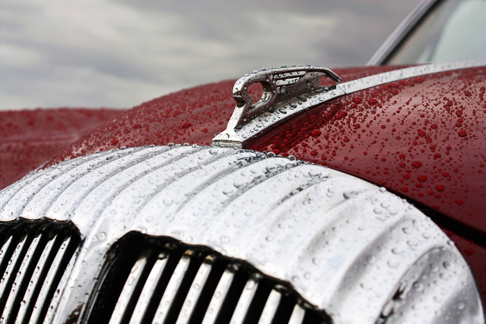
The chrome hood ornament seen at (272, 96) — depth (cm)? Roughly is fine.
The depth is 61cm.
